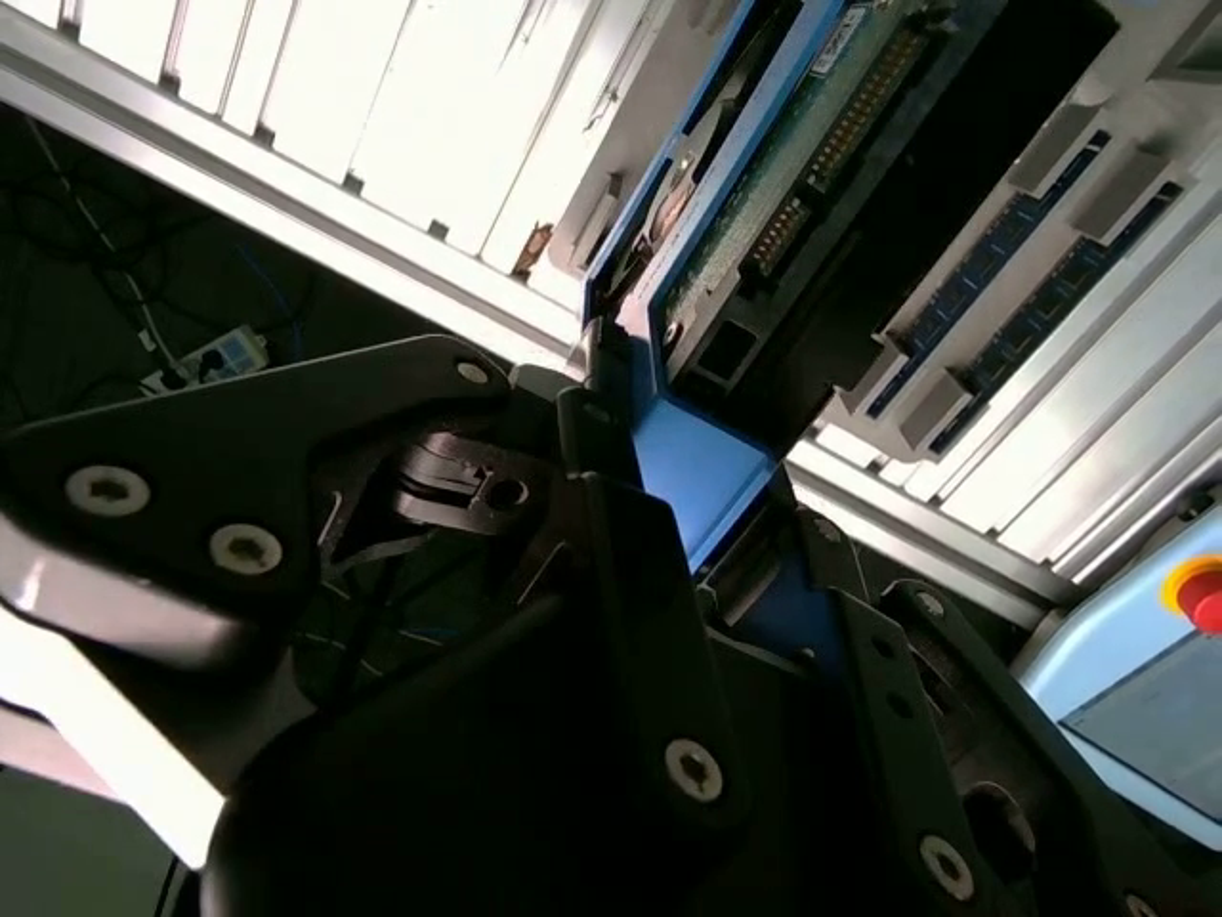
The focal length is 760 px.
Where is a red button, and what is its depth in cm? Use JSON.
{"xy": [1198, 597], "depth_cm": 35.4}
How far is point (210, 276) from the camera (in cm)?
120.6
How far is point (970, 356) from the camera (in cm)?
34.0
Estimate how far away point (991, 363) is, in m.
0.33
